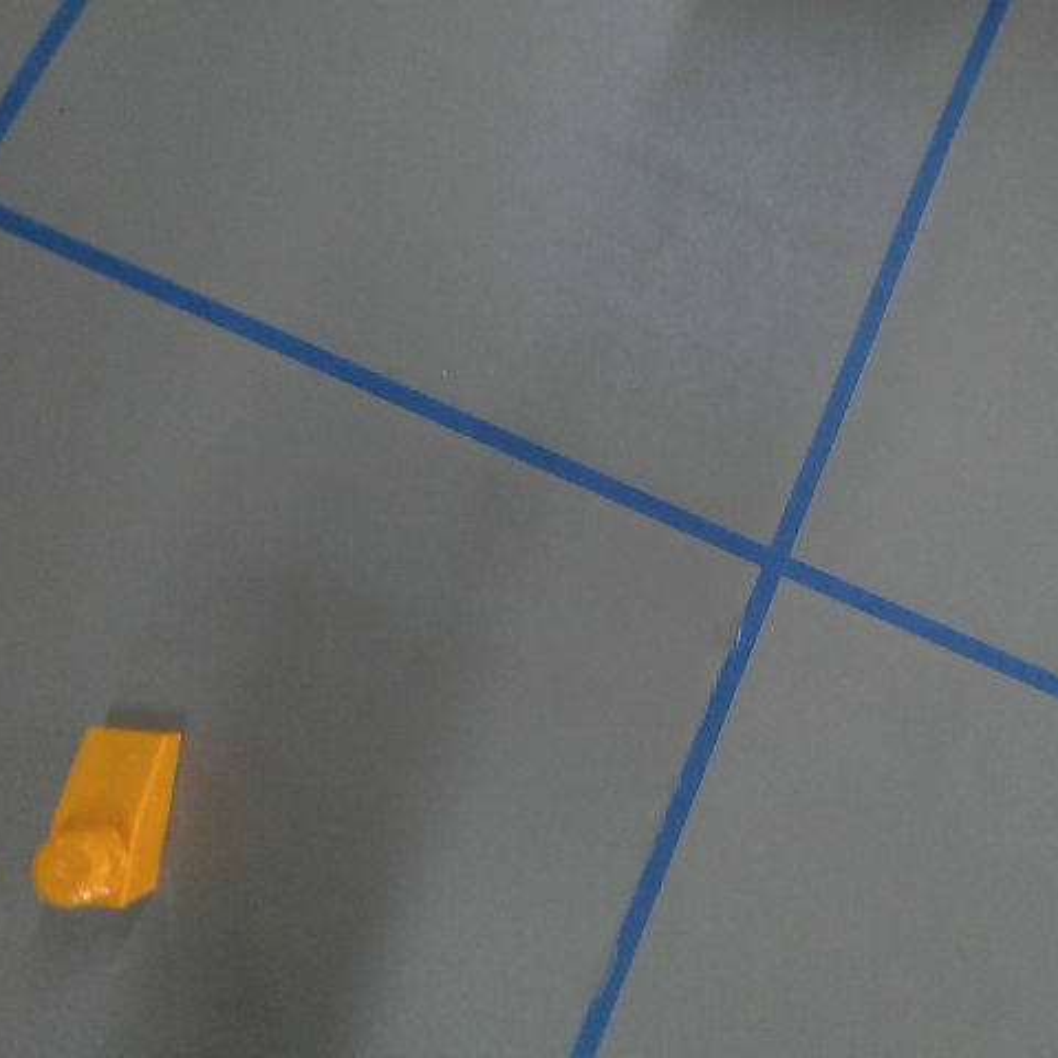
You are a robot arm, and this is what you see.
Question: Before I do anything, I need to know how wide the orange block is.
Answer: roughly 0.042 m

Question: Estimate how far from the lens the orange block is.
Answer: roughly 0.367 m

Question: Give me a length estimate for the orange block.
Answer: roughly 0.068 m

